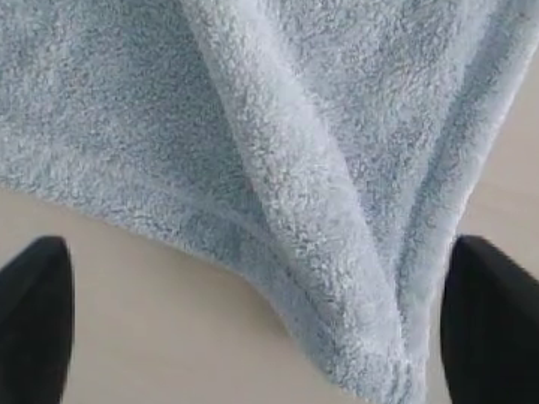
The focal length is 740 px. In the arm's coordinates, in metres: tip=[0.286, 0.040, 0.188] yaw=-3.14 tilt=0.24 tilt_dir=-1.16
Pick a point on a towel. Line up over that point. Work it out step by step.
Towel: at (217, 8)
Spot straight below the gripper: (298, 113)
Gap right in the picture ≈ -0.036 m
Gap up in the picture ≈ 0.041 m
Picture right, in the arm's axes = (cos(yaw), sin(yaw)) = (cos(-3.14), sin(-3.14)) = (-1.000, -0.002)
Picture up, in the arm's axes = (-sin(yaw), cos(yaw)) = (0.002, -1.000)
Move = gap right × picture right + gap up × picture up = -0.036 × (-1.000, -0.002) + 0.041 × (0.002, -1.000) = (0.036, -0.041) m
Goal = tip + move = (0.286, 0.040) + (0.036, -0.041) = (0.322, -0.001) m
Distance to move = √(0.036² + (-0.041)²) = 0.055 m
Already lined up (within 0.02 m)? 0.055 ≥ 0.02, so no
